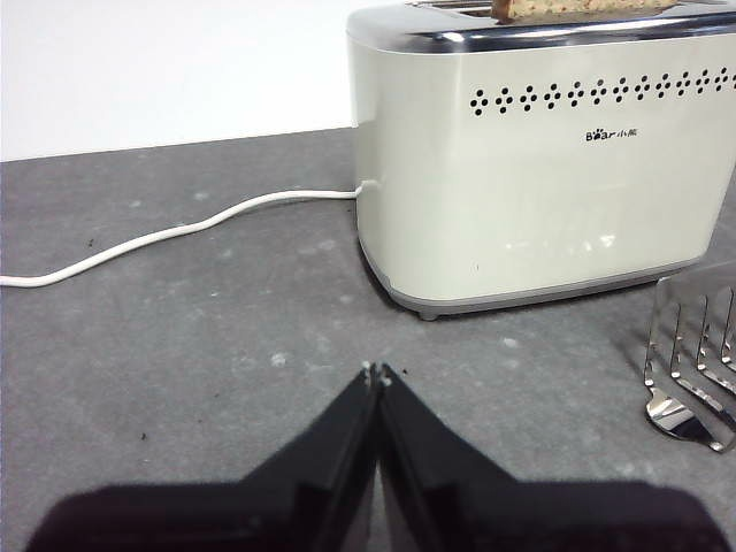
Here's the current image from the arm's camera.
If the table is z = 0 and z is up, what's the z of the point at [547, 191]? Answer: 3.6 in.
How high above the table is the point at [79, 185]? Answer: 0.0 in.
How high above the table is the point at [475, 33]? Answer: 7.0 in.
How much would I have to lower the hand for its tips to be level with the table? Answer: 4.7 in.
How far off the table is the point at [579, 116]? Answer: 5.3 in.
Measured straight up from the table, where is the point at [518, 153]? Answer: 4.6 in.
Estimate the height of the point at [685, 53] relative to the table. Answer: 6.3 in.
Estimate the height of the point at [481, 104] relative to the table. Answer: 5.7 in.
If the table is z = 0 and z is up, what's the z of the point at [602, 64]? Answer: 6.3 in.
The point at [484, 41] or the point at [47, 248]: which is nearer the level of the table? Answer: The point at [47, 248].
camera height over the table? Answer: 8.4 in.
